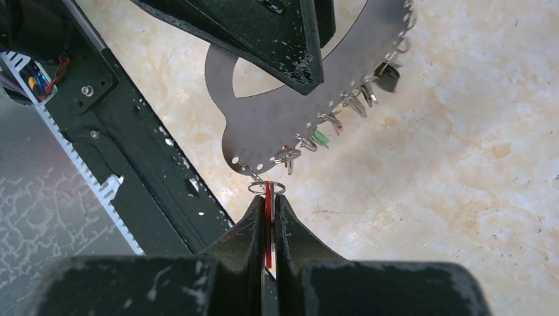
Prompt: The spot at pixel (448,177) from the spot at pixel (483,150), distance? I need it in centimeters.
Response: 4.3 centimetres

Prompt: Say the depth of the spot at pixel (382,170). I need it in centimeters.
Response: 30.6 centimetres

Prompt: distance camera the red-headed key at (268,224)
I need it in centimeters.
Response: 10.1 centimetres

Prompt: Find the distance between the spot at pixel (448,177) and the camera. I need it in centimeters.
Response: 29.5 centimetres

Prompt: Which is nearer in depth, the spot at pixel (220,193) or the spot at pixel (329,21)?
Response: the spot at pixel (329,21)

Prompt: Please report the distance between the lens and the spot at pixel (483,150). I need it in centimeters.
Response: 28.8 centimetres

Prompt: Range to the spot at pixel (219,209)? I need it in centimeters.
Response: 34.0 centimetres

